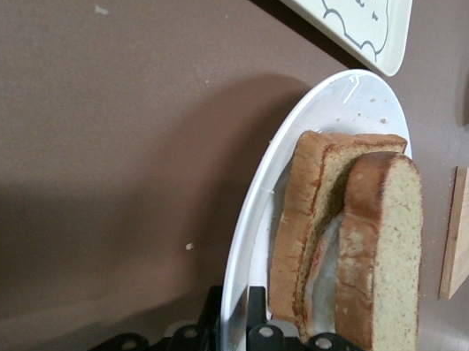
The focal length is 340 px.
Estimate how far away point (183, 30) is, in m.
0.140
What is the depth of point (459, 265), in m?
0.650
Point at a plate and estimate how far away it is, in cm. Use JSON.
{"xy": [354, 102], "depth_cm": 20.5}
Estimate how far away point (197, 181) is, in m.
0.155
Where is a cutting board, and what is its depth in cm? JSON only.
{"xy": [464, 217], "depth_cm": 62.0}
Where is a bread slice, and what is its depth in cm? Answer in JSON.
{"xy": [324, 157], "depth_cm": 16.3}
